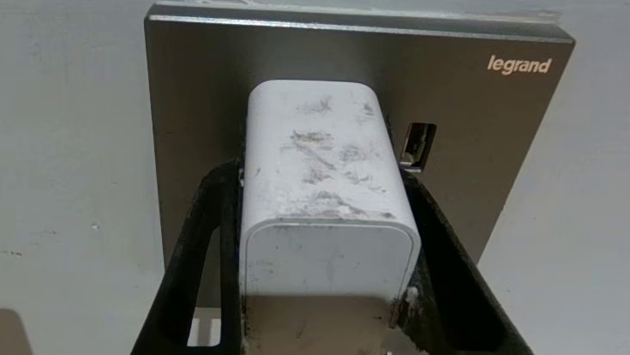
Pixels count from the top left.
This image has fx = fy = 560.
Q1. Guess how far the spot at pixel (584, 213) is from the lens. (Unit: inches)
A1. About 6.1in

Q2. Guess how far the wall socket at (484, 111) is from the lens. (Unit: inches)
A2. About 4.9in

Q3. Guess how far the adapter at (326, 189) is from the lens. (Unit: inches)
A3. About 3.8in

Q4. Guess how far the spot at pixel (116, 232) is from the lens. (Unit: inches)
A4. About 5.9in

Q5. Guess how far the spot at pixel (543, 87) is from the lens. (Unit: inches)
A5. About 4.8in

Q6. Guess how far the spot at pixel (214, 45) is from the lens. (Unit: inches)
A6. About 4.3in

